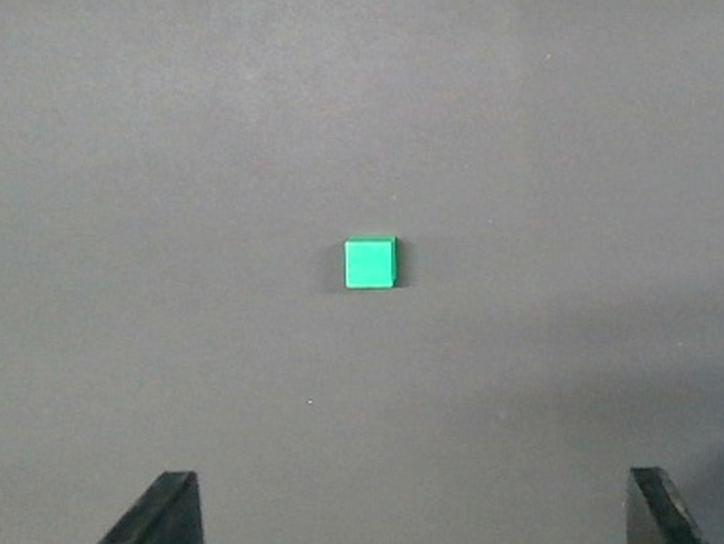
What's the camera depth reading for the spot at pixel [493, 166]? approx. 22 inches
Give the depth of the green cube relative to the camera. approx. 23 inches
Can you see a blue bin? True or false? false
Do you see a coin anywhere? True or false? false
How far back from the lens is the spot at pixel [113, 48]? approx. 23 inches
